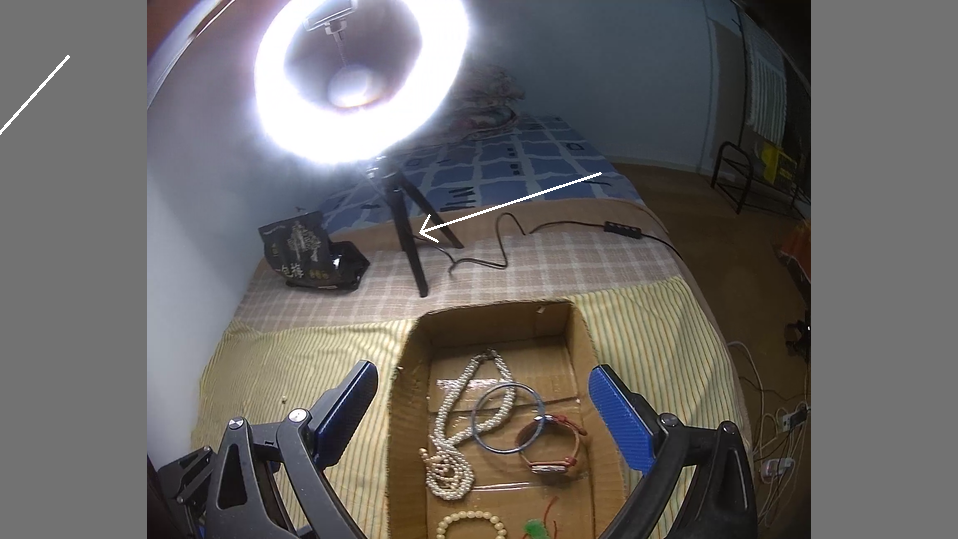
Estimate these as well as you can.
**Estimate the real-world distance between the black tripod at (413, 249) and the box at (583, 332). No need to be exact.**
roughly 25 cm

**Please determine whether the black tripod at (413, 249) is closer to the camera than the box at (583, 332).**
no

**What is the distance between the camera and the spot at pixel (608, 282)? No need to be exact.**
roughly 33 cm

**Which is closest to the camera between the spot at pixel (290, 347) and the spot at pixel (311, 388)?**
the spot at pixel (311, 388)

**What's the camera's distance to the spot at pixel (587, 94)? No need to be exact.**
roughly 109 cm

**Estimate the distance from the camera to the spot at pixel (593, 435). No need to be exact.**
roughly 19 cm

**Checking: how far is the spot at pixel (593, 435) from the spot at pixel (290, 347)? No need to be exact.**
roughly 45 cm

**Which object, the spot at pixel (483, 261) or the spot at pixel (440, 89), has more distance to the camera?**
the spot at pixel (483, 261)

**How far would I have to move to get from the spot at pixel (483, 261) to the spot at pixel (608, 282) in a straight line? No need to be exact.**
roughly 19 cm

